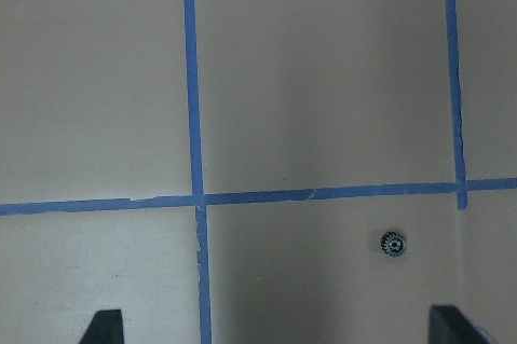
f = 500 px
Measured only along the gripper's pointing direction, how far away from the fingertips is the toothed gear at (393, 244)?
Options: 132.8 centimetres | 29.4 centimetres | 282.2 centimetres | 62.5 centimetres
29.4 centimetres
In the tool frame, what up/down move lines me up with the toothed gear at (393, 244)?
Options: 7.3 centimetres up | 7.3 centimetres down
7.3 centimetres down
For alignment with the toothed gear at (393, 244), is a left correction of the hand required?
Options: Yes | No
No
